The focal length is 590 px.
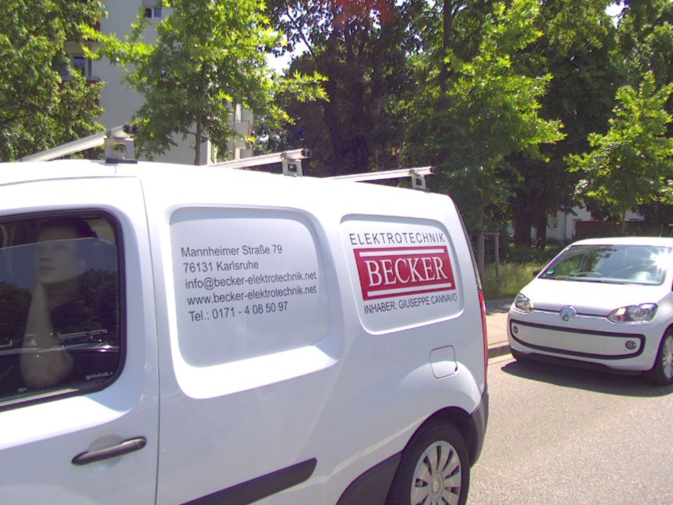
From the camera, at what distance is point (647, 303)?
6.54m

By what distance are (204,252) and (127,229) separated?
31cm

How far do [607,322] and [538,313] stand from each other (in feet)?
2.34

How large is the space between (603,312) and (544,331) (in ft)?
1.97

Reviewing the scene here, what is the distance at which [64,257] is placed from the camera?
1665 mm

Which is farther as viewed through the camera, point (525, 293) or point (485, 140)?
point (485, 140)

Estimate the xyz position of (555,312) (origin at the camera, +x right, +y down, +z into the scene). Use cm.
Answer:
(233, 61, 680)

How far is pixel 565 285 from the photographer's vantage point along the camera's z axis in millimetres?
7087

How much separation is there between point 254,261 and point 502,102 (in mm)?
11914

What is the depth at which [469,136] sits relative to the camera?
13663 millimetres

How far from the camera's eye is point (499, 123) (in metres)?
12.9

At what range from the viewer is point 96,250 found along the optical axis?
194 cm

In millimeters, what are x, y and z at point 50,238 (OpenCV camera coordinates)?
(-995, -46, 1954)

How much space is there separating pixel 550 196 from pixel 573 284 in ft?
68.2

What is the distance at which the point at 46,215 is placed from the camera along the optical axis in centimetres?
174

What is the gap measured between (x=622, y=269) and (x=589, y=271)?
0.38 m

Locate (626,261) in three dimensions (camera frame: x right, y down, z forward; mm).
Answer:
(4159, 111, 9269)

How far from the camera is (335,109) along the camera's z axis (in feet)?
53.5

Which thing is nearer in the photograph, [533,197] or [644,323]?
[644,323]

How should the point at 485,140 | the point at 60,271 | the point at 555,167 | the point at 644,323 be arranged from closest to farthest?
the point at 60,271
the point at 644,323
the point at 485,140
the point at 555,167

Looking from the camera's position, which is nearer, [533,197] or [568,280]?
[568,280]

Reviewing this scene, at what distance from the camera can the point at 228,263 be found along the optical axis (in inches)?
84.4

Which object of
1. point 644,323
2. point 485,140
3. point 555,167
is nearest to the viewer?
point 644,323
